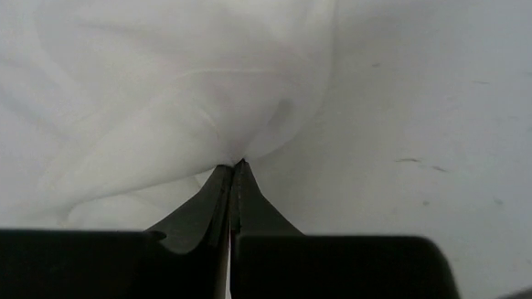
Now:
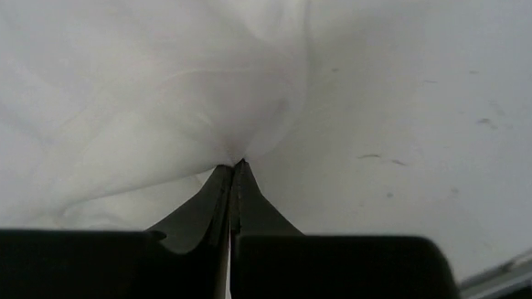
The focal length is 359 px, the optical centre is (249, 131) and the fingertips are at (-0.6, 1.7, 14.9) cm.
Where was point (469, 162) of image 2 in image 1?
[517, 171]
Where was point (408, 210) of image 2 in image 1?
[445, 220]
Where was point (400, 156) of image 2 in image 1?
[441, 162]
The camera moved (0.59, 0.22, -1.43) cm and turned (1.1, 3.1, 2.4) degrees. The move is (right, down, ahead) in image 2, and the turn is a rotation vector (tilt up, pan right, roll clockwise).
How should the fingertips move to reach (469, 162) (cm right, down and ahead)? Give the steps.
Match in image 1: (517, 171)
Lens distortion: small
Without the rotation = (517, 171) rotated by (-1.1, -3.1, -2.4) degrees = (490, 166)
Parallax in x = 490 − 469 = 21 px
Pixels from centre = 490 − 249 = 241 px
Depth = (focal length × move right − pixels from centre × move ahead) / parallax = (359 × 0.59 − 241 × (-1.43)) / 21 = (211.81 − (-344.63)) / 21 = 556.44 / 21 = 26.5 cm
Right of the camera ≈ 16.4 cm
Down from the camera ≈ 2.3 cm
Offset = (right, down, depth) − fingertips = (16.4, 2.3, 26.5) − (-0.6, 1.7, 14.9) = (17.0, 0.6, 11.6) cm
Is that point where the fingertips would close? no
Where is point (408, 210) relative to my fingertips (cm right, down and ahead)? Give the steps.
Match in image 1: (445, 220)
Lens distortion: small
Without the rotation = (445, 220) rotated by (-1.1, -3.1, -2.4) degrees = (425, 217)
Parallax in x = 425 − 408 = 17 px
Pixels from centre = 425 − 249 = 176 px
Depth = (focal length × move right − pixels from centre × move ahead) / parallax = (359 × 0.59 − 176 × (-1.43)) / 17 = (211.81 − (-251.68)) / 17 = 463.49 / 17 = 27.3 cm
Right of the camera = (x − centre x) × depth / focal length = (408 − 249) × 27.3 / 359 = 12.1 cm
Down from the camera = (y − centre y) × depth / focal length = (210 − 131) × 27.3 / 359 = 6.0 cm
Offset = (right, down, depth) − fingertips = (12.1, 6.0, 27.3) − (-0.6, 1.7, 14.9) = (12.7, 4.3, 12.4) cm
Is that point where the fingertips would close? no
